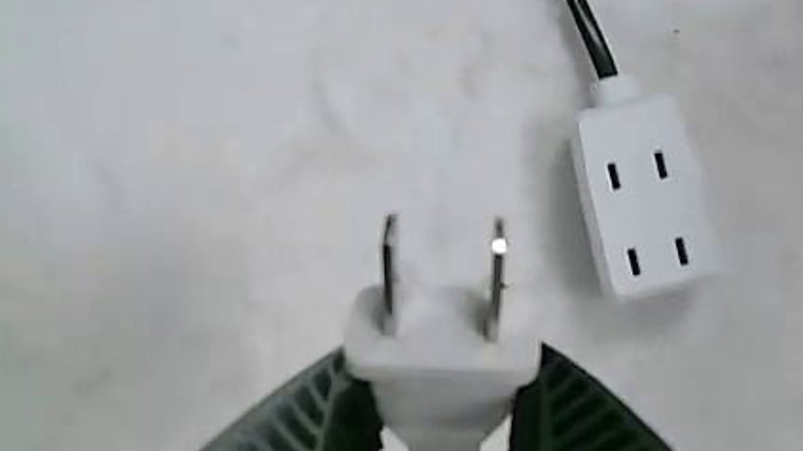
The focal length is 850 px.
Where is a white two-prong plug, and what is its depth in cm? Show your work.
Position in the image: (446, 364)
Opposite edges: (346, 367), (534, 373)
Size in the image = √((534 − 346)² + (373 − 367)²) = 188 px
True size ≈ 2.6 cm
Distance = focal length × true size ÷ size in the image = 850 × 2.6 ÷ 188 = 11.8 cm
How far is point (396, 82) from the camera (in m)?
0.247
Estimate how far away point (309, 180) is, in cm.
24.9
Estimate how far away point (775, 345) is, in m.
0.236
